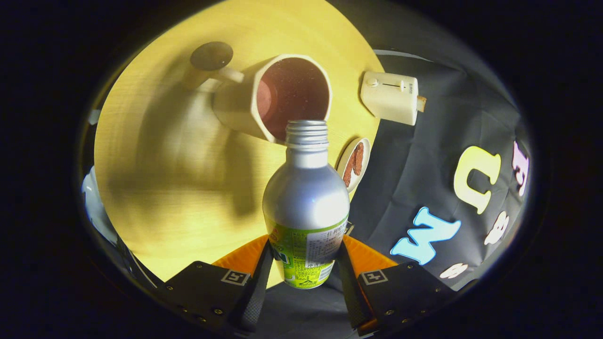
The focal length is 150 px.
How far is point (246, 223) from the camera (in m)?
0.272
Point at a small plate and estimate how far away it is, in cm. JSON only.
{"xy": [353, 163], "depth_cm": 47.5}
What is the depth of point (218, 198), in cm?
21.5
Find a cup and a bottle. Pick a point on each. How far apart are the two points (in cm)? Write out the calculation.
Cup: pixel (277, 97), depth ≈ 19.0 cm
Bottle: pixel (306, 207), depth ≈ 8.6 cm
Difference across the image ≈ 15.3 cm
Depth difference = 19.0 - 8.6 = 10.4 cm
Straight-line distance = √(difference across the image² + depth difference²) = √(15.3² + 10.4²) = 18.5 cm
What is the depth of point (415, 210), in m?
0.569
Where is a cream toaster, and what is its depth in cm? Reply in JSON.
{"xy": [390, 97], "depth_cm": 30.1}
